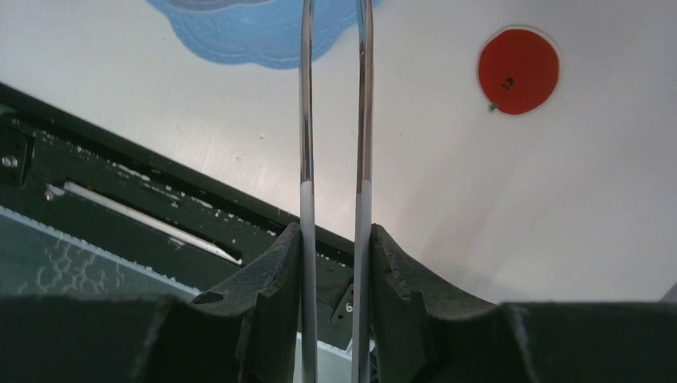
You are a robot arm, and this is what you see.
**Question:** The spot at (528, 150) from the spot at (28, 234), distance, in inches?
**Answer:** about 24.1 inches

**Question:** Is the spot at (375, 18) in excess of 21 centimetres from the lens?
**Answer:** yep

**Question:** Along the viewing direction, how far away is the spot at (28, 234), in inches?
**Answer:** about 17.1 inches

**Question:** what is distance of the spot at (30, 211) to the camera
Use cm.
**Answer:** about 42.3 centimetres

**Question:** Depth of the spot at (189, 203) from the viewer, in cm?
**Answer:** about 41.2 centimetres

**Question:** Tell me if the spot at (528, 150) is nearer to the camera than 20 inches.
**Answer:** yep

